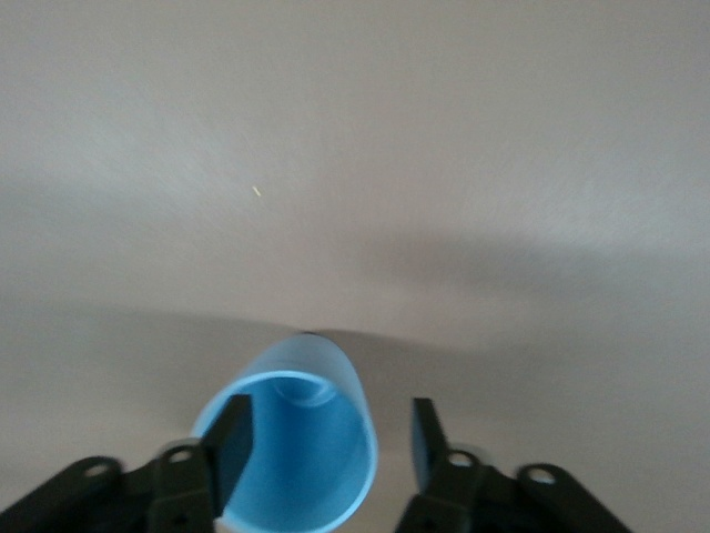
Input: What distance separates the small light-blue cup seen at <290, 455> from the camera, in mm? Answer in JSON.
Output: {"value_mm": 240}
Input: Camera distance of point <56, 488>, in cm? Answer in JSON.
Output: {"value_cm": 10.2}
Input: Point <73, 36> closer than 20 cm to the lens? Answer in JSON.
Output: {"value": false}
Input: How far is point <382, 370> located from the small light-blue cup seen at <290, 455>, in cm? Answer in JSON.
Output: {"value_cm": 8.1}
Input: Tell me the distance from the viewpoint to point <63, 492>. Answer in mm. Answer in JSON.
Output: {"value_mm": 101}
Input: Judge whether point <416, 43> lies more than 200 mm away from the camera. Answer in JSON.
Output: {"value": true}
